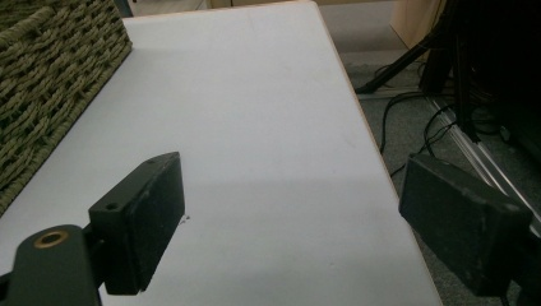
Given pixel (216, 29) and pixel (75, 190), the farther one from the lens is pixel (216, 29).
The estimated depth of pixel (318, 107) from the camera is 0.203 metres.
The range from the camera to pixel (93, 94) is 0.241 metres.
